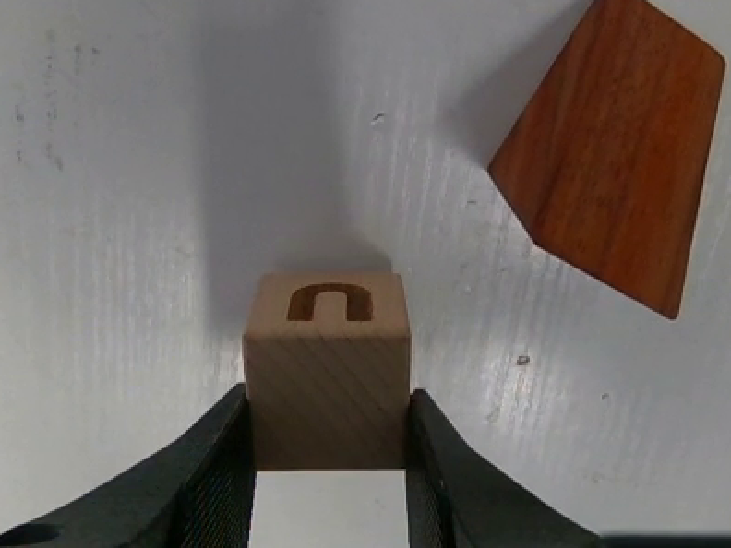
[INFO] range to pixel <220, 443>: 4 in.
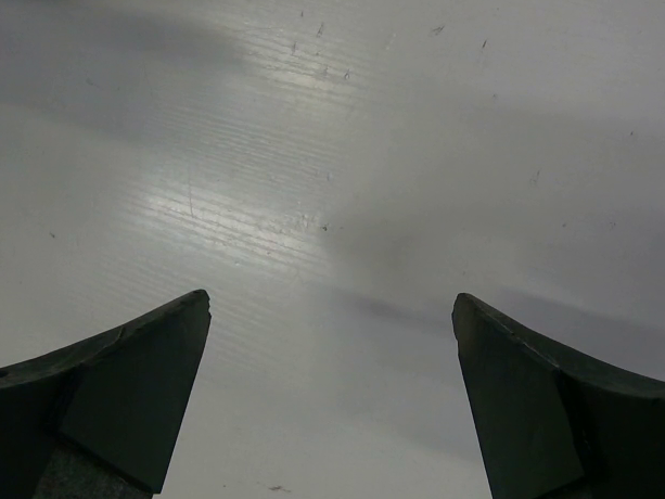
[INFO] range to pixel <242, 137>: 8 in.
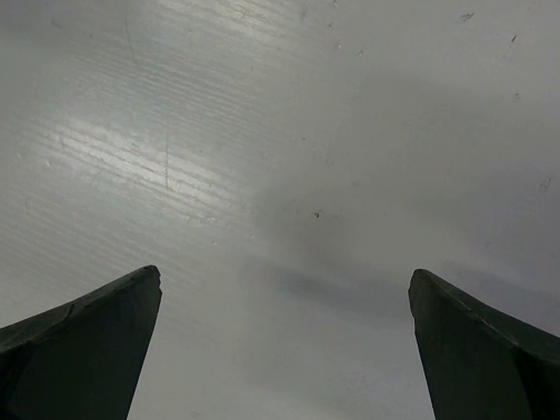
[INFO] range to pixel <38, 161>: 8 in.
